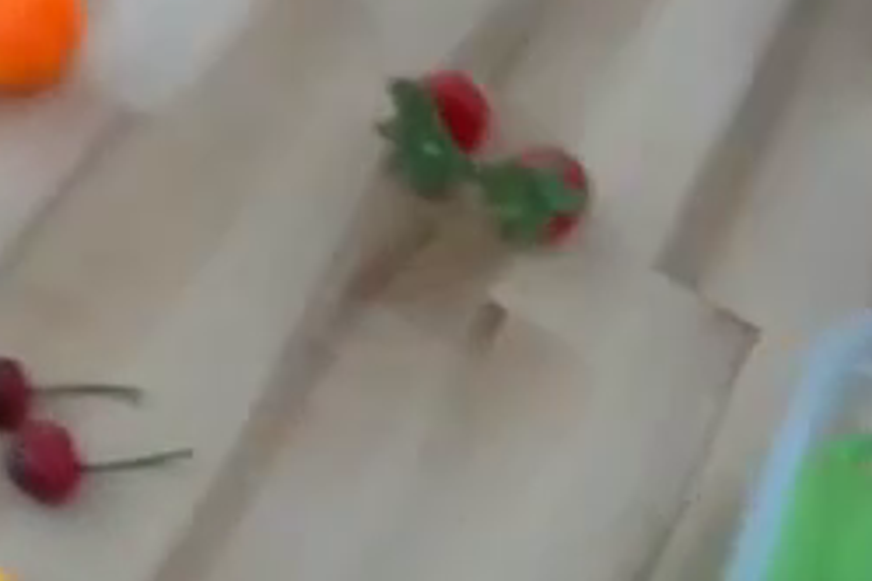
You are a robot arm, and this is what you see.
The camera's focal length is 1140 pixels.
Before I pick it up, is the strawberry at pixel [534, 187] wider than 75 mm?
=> no
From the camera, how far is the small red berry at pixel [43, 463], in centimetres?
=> about 32.5 cm
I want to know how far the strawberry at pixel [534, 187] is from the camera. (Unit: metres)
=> about 0.376 m
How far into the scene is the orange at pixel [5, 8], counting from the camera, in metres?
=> about 0.372 m
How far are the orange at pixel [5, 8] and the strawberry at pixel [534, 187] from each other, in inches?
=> about 7.2 in
